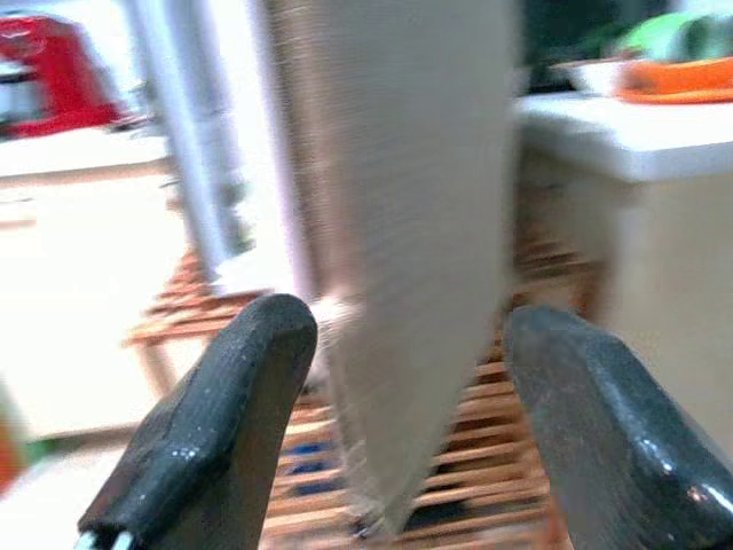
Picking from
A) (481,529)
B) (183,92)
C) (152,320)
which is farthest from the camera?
(481,529)

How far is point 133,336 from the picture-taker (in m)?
0.51

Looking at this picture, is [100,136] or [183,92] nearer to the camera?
[183,92]

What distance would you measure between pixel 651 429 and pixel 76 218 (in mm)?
1018

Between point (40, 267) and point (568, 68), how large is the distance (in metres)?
1.11

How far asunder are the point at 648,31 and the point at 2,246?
1235mm

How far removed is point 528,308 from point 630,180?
43.3cm

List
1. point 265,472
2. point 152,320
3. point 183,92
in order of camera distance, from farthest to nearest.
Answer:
point 152,320, point 183,92, point 265,472

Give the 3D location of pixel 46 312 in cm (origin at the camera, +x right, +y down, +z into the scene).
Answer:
(-64.9, 7.6, 92.7)

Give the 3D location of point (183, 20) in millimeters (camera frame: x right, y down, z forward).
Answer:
(-152, -208, 378)

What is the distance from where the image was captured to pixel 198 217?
0.46 metres

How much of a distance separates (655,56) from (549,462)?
0.92 metres

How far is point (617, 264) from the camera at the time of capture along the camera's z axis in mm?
513

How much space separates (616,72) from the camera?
31.86 inches

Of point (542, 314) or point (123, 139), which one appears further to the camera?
point (123, 139)

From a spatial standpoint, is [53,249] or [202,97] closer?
[202,97]

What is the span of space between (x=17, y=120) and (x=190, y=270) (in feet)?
2.54

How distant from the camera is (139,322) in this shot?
0.53 meters

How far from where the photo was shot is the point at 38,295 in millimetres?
914

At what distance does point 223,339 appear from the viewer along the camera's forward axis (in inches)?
2.94

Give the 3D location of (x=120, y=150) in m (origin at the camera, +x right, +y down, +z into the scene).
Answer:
(-0.455, -0.226, 0.846)

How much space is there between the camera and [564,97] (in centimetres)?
86.2

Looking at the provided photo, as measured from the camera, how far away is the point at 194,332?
0.50 m
